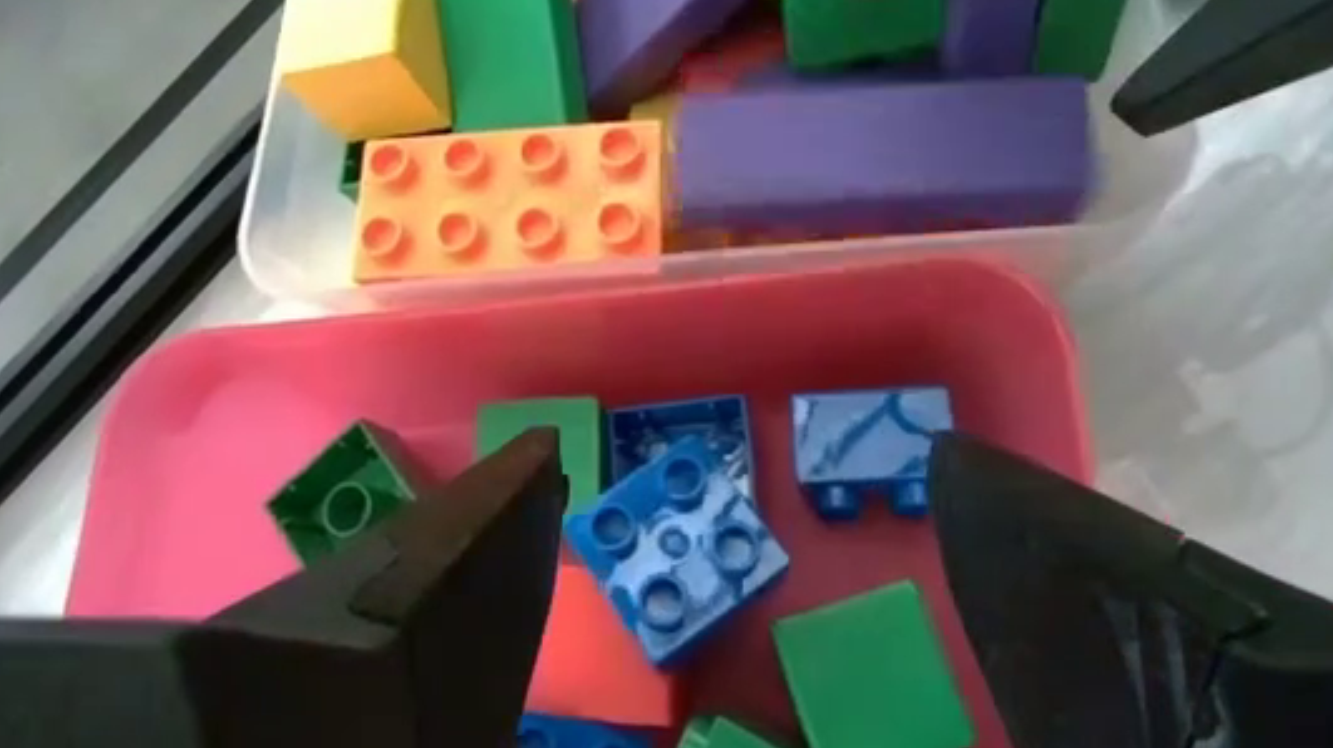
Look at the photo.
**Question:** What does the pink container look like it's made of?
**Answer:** It looks like it's made of plastic.

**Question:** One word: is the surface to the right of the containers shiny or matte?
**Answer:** Shiny

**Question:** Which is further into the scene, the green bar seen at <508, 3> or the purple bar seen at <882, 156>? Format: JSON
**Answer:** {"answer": "green bar"}

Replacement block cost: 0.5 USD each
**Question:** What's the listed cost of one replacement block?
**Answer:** 0.5 USD

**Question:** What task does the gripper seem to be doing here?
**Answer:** Picking or sorting toy blocks

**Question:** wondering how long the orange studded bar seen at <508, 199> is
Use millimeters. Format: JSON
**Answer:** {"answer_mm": 64}

